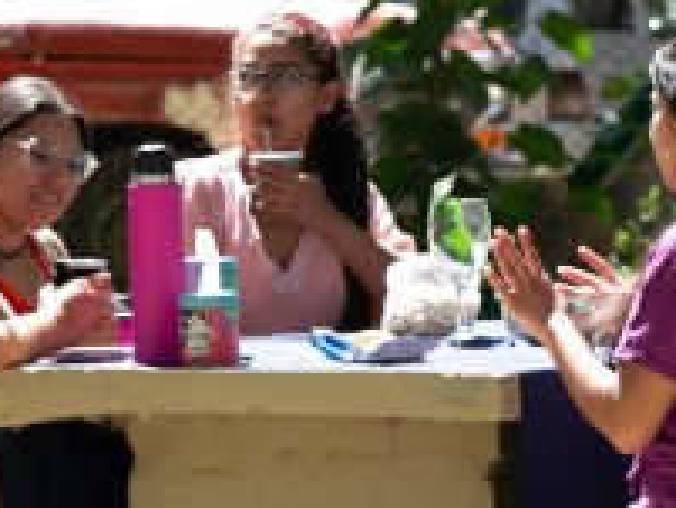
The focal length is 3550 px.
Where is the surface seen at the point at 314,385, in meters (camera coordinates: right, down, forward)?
(-0.03, 0.19, 5.27)

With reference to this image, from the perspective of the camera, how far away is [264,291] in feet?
21.8

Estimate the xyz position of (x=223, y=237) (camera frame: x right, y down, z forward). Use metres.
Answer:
(-0.21, -0.03, 6.66)

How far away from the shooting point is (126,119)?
41.8 feet

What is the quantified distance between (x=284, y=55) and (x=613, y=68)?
10637mm

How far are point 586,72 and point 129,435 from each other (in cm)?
1142

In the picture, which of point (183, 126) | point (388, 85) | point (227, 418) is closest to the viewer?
point (227, 418)

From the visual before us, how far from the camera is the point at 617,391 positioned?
197 inches

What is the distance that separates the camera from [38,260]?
21.3ft

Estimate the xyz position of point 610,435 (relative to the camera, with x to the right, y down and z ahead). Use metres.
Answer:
(0.39, 0.26, 5.03)

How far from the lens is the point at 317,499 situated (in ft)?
18.0

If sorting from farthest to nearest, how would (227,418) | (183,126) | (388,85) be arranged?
(183,126), (388,85), (227,418)

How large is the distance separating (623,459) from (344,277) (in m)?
1.18

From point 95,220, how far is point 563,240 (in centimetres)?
158

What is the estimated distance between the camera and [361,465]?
5.46 m

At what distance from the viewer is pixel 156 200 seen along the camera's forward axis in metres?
5.44

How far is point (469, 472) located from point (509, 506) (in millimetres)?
118

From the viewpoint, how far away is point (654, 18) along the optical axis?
17.5 metres

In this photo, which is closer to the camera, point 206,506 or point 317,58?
point 206,506

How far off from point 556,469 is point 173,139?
7379 millimetres

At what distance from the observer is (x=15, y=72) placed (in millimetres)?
12962

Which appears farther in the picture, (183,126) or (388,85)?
(183,126)
